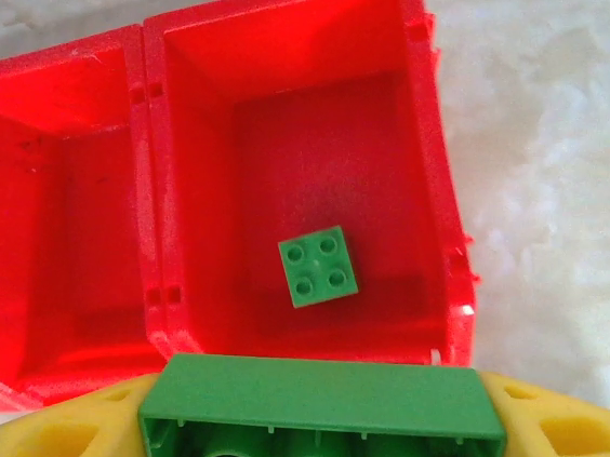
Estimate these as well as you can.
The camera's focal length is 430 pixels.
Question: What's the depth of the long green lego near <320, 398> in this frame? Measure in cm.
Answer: It's roughly 7.3 cm from the lens.

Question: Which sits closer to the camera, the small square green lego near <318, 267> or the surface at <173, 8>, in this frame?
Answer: The nearer one is the small square green lego near <318, 267>.

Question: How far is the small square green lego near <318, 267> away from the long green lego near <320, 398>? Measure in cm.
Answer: About 12.7 cm.

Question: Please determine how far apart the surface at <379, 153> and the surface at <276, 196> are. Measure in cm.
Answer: 6.3 cm

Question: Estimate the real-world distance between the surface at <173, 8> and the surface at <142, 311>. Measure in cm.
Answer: Looks like 19.7 cm.

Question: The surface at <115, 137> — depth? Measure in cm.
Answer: It's roughly 27.5 cm from the lens.

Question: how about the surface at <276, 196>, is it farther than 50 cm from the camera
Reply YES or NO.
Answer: NO

